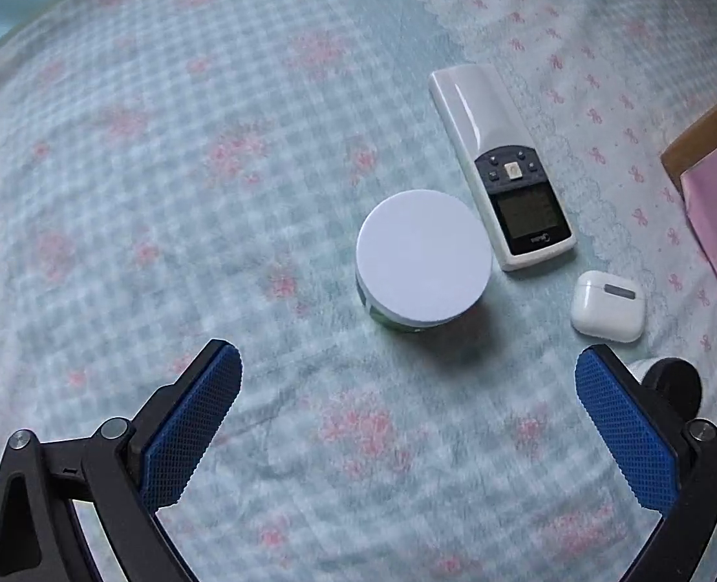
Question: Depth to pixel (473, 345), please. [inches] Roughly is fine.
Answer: 9 inches

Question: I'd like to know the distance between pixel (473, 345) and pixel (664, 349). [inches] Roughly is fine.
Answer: 6 inches

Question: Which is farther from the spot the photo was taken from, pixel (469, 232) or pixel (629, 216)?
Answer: Pixel (629, 216)

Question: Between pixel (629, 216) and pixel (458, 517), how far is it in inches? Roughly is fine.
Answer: 10 inches

